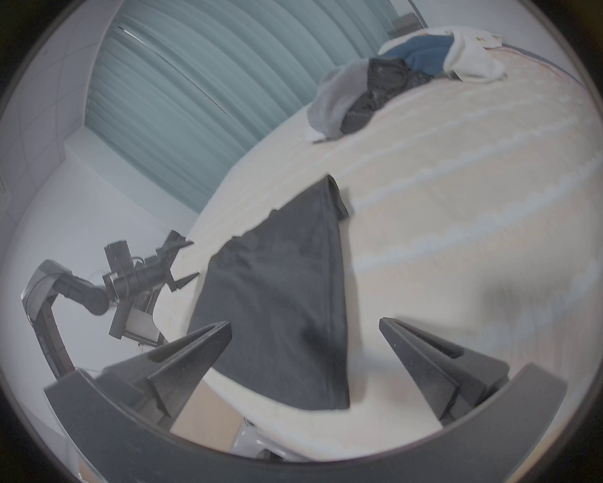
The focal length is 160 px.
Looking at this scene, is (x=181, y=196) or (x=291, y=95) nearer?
(x=291, y=95)

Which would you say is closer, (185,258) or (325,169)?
(325,169)

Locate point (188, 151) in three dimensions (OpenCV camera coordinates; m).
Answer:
(-1.294, -1.035, 1.493)

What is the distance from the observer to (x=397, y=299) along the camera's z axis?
0.342 feet

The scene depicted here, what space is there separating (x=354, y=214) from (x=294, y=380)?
0.171 meters

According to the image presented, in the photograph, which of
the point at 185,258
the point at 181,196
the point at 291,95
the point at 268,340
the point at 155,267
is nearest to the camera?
the point at 268,340

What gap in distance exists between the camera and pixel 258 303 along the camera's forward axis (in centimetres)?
18.3

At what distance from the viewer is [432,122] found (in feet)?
0.520

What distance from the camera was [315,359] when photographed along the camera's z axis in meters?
0.108

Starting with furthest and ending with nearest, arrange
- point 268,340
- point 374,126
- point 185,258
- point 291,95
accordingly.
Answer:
1. point 291,95
2. point 185,258
3. point 374,126
4. point 268,340

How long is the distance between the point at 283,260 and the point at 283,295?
4.2 centimetres

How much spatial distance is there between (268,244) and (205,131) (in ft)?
6.003

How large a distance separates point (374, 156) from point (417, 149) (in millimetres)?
59

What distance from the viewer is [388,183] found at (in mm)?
163

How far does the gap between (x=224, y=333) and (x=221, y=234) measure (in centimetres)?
42.8

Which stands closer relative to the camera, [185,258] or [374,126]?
[374,126]

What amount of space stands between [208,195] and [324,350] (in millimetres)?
2453

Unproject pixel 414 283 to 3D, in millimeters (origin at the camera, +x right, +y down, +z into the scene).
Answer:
(82, 30, 102)

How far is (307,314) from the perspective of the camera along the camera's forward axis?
0.138 m

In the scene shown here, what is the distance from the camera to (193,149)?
1.479 m

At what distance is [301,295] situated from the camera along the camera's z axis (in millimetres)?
154

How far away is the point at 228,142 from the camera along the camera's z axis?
1435mm

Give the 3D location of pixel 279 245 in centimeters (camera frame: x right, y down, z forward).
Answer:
(-2.8, 0.4, 21.1)
